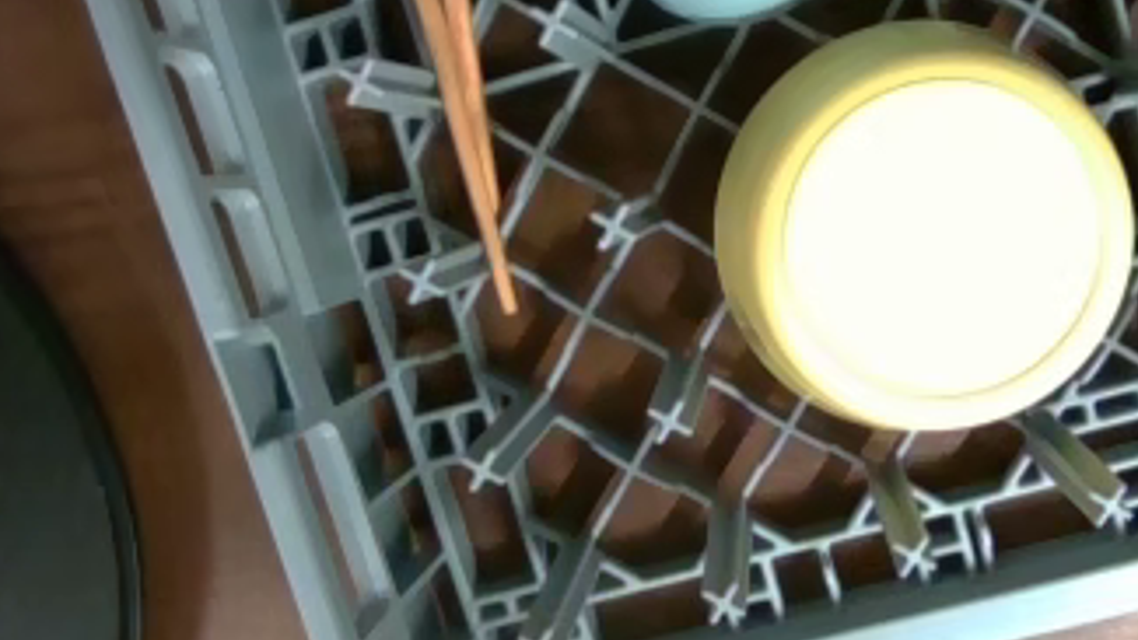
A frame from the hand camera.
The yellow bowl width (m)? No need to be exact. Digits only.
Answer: 0.11
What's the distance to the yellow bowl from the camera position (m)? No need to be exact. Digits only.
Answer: 0.28
